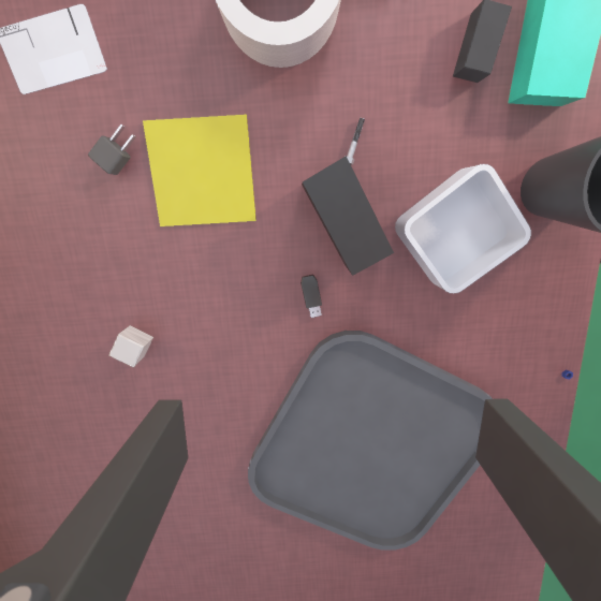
### how far away is the block @ (x=348, y=216) from the camera in this shot
Tell me briefly.
31 cm or so.

### Does the point at (x=533, y=70) lie beyond 69 cm of the camera? Yes or no?
No

### distance from camera to the point at (x=387, y=545)? Tell me briefly.
About 47 cm from the camera.

### From the viewpoint of this shot, is the plug @ (x=311, y=294) under 20 cm away? Yes or no?
No

### camera to the tile @ (x=201, y=170) distance pls
Tell me briefly.
It's about 34 cm away.

